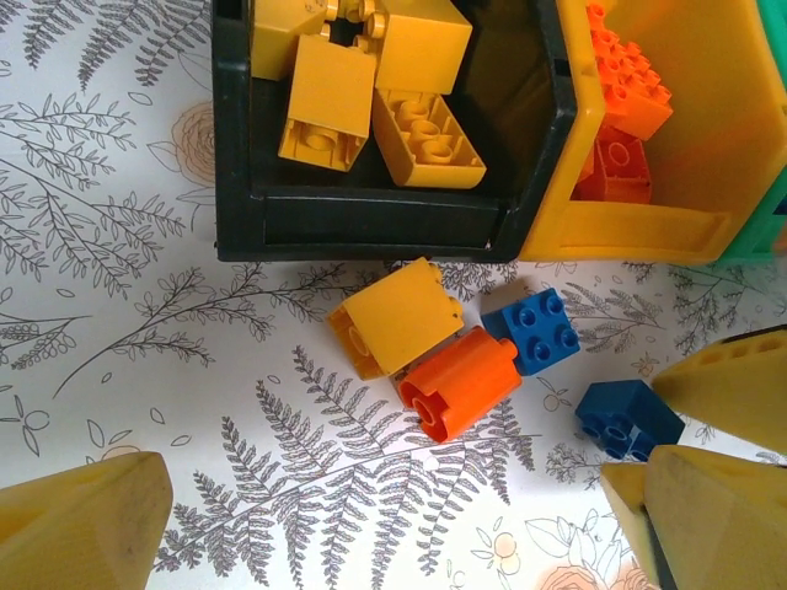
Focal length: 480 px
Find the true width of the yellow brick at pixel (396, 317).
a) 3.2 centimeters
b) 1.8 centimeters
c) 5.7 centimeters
a) 3.2 centimeters
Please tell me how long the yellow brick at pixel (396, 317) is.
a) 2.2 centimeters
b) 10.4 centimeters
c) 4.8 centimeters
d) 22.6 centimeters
c) 4.8 centimeters
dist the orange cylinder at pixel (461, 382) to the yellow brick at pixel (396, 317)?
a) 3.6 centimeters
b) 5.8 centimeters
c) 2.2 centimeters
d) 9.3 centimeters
a) 3.6 centimeters
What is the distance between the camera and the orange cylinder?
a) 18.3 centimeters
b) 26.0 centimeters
a) 18.3 centimeters
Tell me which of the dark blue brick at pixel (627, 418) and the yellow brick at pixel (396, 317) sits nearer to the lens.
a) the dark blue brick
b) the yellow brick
b) the yellow brick
